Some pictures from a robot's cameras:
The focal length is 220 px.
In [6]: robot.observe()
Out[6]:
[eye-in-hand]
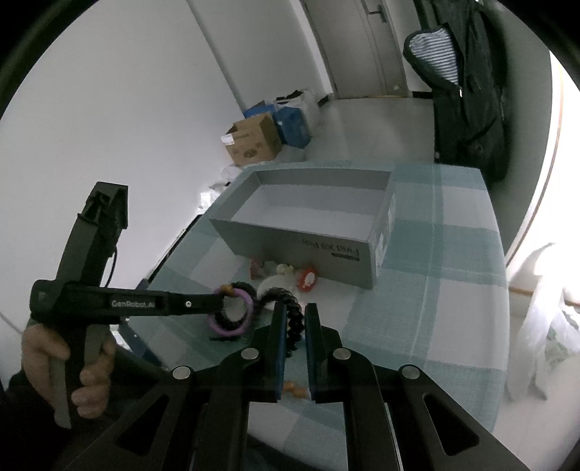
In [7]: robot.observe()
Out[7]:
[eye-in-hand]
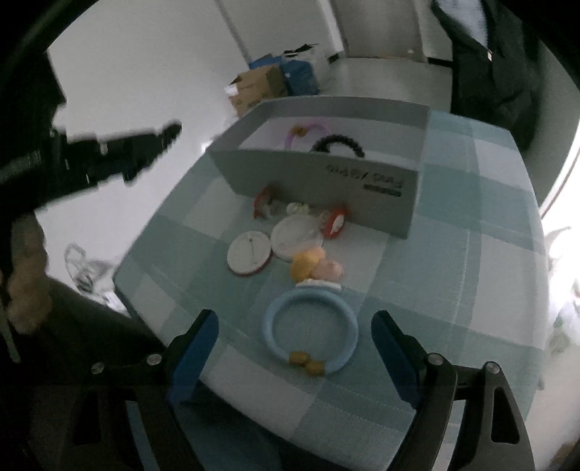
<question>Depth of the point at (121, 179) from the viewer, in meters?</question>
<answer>It's 0.72 m away.</answer>
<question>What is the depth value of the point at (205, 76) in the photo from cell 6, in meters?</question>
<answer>0.90 m.</answer>
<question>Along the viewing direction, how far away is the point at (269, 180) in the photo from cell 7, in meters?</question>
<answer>Estimated at 0.18 m.</answer>
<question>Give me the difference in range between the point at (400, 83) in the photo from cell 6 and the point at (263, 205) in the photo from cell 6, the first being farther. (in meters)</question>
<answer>The point at (400, 83) in the photo from cell 6 sits 1.31 m further back.</answer>
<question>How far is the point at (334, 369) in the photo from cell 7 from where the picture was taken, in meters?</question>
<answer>Somewhere near 0.11 m.</answer>
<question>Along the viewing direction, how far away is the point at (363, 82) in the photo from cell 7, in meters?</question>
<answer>Approximately 1.22 m.</answer>
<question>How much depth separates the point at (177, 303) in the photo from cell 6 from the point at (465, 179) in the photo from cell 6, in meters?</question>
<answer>I'd say 0.07 m.</answer>
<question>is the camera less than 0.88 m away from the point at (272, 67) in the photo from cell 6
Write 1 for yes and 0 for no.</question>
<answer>0</answer>
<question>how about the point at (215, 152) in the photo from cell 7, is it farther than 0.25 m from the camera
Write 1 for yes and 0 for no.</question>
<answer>0</answer>
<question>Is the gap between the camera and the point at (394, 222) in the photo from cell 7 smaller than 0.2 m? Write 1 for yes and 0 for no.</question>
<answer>1</answer>
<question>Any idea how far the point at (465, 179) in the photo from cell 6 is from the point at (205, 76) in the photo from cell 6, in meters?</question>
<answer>Straight line: 1.35 m.</answer>
